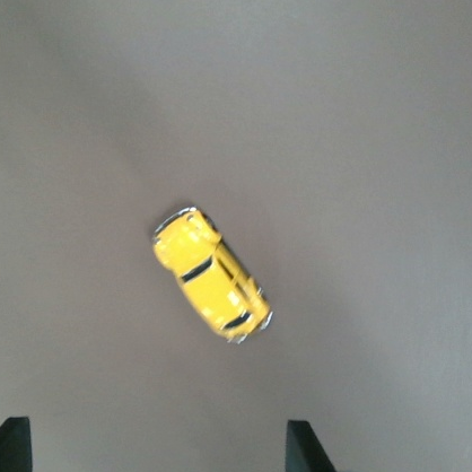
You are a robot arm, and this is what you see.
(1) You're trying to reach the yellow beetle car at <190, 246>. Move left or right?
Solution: right
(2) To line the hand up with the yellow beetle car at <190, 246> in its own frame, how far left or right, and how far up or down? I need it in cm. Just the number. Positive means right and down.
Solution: [1.1, -5.9]
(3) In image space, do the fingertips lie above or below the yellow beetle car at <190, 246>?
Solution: below
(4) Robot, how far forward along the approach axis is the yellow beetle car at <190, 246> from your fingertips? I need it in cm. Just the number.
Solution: 15.7
